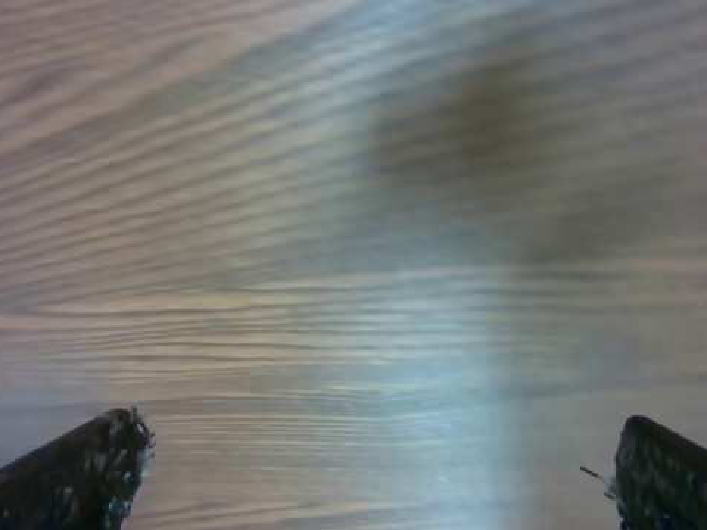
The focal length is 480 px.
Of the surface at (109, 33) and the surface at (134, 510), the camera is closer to the surface at (109, 33).
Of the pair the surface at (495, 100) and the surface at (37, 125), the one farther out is the surface at (37, 125).
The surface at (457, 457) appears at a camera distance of two hundred seventy-nine millimetres.
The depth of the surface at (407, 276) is two hundred thirty-four millimetres.
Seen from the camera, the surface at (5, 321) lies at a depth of three hundred seven millimetres.
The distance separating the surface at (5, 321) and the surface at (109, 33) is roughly one hundred ninety-six millimetres.
